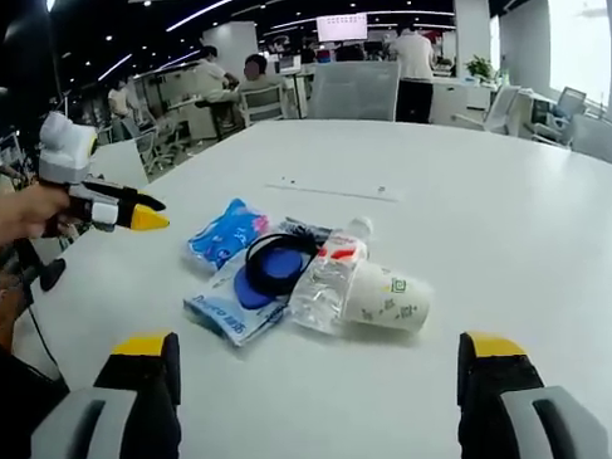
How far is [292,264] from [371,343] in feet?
0.52

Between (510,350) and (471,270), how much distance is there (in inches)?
11.23

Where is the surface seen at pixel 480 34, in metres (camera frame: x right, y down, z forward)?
(3.255, -3.628, 3.160)

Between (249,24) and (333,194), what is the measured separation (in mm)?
6342

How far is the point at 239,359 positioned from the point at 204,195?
0.46m

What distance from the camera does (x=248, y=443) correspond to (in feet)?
0.62

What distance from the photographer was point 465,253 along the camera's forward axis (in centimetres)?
34.7

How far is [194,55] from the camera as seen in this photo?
4.90 metres

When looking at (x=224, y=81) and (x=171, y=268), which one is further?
(x=224, y=81)

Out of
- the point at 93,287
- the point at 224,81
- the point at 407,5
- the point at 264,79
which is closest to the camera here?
the point at 93,287

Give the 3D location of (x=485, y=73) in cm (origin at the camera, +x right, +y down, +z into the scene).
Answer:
(220.6, -190.5, 230.6)

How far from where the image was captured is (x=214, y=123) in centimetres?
379.5

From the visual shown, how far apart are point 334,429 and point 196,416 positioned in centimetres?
14.2

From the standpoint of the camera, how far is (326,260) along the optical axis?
305 millimetres

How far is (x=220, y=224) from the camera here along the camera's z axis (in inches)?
17.07

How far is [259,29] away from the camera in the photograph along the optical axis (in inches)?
195.51

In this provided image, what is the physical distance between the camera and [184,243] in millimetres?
468

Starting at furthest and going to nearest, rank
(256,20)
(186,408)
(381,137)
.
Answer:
(256,20) → (381,137) → (186,408)

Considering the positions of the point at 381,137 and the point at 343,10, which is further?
the point at 343,10

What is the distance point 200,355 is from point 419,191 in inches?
18.80

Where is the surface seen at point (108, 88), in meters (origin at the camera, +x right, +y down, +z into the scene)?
(-4.590, -3.161, 4.222)

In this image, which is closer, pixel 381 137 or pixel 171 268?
pixel 171 268

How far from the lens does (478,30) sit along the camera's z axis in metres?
3.15
